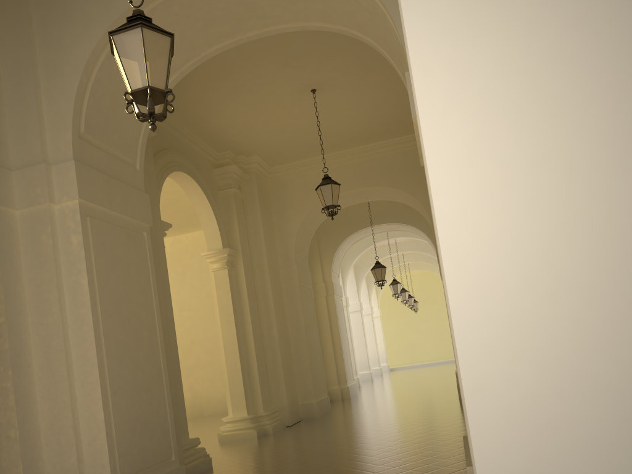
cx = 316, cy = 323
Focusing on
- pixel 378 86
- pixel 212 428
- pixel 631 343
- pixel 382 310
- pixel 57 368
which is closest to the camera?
pixel 631 343

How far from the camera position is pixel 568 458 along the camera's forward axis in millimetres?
410

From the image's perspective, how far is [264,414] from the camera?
12141 mm

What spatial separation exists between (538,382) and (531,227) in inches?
4.7

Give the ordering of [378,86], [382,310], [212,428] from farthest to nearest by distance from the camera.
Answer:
[382,310] → [212,428] → [378,86]

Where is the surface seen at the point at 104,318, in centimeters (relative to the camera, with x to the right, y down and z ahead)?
(-231, -6, 590)

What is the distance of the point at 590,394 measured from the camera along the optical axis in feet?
1.34

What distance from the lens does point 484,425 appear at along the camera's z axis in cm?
43

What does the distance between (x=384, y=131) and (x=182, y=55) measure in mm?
7024

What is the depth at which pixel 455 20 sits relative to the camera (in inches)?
17.3

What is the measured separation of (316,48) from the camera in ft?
29.3

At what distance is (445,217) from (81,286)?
5905 mm

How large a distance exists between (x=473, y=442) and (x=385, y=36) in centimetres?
627

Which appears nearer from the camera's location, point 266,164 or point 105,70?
point 105,70

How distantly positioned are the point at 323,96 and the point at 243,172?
10.1 feet

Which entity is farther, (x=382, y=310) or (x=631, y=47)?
(x=382, y=310)

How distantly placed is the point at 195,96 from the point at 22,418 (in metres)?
6.83

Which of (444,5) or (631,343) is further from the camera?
(444,5)

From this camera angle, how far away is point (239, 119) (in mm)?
11088

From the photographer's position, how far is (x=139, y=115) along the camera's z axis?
3774 mm

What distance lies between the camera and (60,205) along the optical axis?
5.82 meters

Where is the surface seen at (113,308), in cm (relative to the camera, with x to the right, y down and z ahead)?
(-228, -17, 608)

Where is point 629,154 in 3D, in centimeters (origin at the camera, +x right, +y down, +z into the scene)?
(23, -13, 41)
